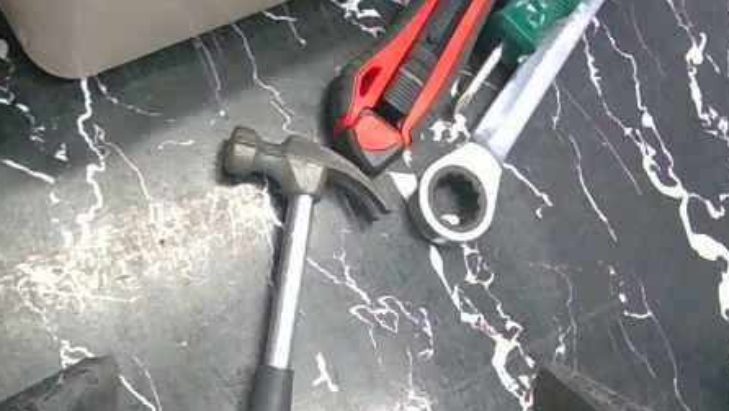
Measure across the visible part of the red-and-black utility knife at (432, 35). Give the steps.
Real size: about 3.2 cm
Edges: (401, 14), (464, 58)
Size in pixels = sqrt((464 - 401)^2 + (58 - 14)^2) = 77 px
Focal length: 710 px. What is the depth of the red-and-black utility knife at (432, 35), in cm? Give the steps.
Depth = focal length * real size / size in pixels = 710 * 3.2 / 77 = 29.5 cm
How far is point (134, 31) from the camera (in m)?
0.22
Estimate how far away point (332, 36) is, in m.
0.29
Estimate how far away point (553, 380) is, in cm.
13.7
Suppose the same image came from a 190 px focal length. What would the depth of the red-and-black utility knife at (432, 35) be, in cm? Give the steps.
Depth = focal length * real size / size in pixels = 190 * 3.2 / 77 = 7.9 cm
